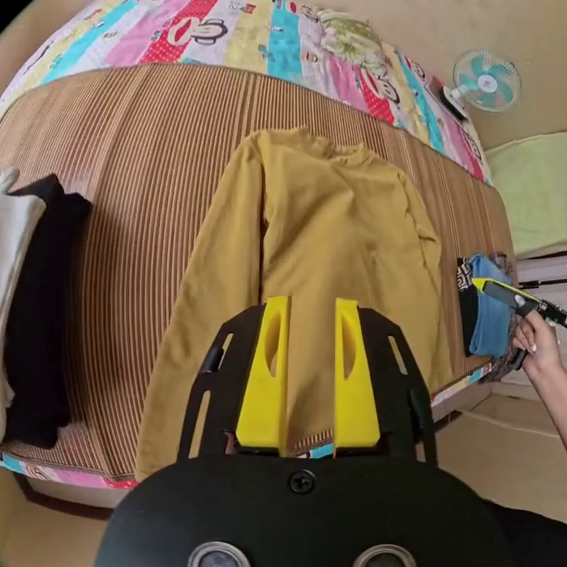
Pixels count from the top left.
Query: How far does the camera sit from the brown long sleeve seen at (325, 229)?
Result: 46.5 centimeters.
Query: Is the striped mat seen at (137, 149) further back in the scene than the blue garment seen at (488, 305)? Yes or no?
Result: No.
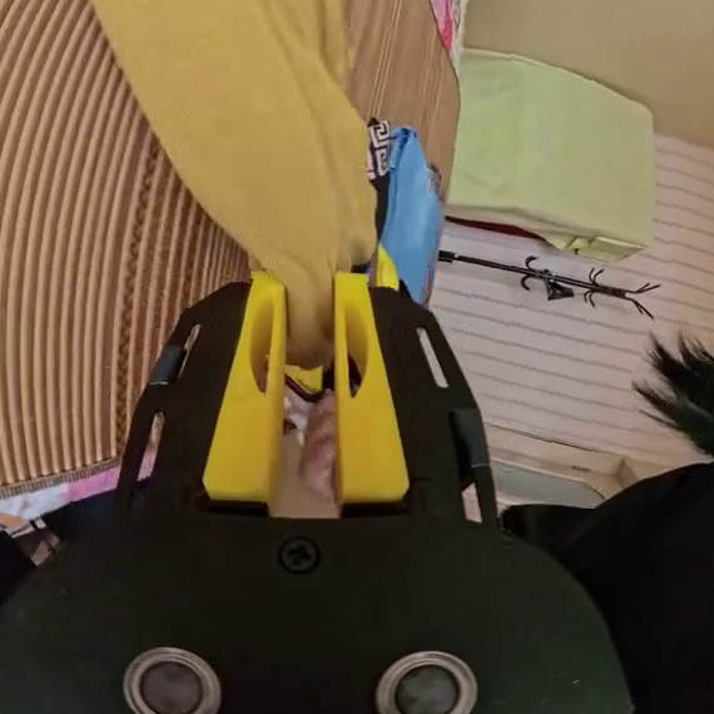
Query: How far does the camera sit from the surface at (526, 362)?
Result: 249.9 centimeters.
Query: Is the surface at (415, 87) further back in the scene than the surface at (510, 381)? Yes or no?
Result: No.
